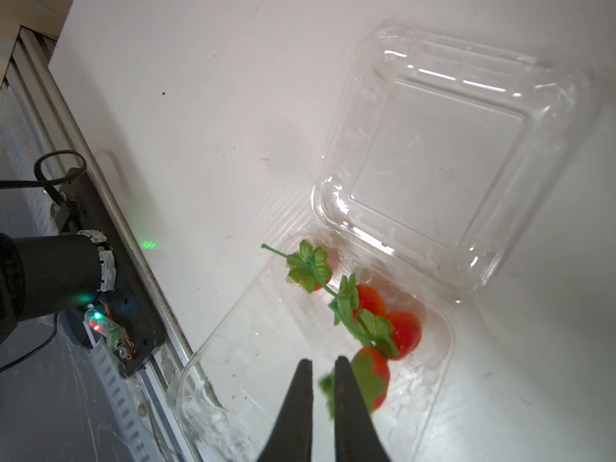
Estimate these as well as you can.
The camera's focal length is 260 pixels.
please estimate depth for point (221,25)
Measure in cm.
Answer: 19.5 cm
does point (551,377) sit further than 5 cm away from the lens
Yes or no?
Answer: yes
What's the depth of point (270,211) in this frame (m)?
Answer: 0.181 m
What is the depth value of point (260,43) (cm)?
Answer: 18.1 cm
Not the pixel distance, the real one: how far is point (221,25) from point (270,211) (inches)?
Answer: 5.4 in
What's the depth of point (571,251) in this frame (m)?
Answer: 0.113 m
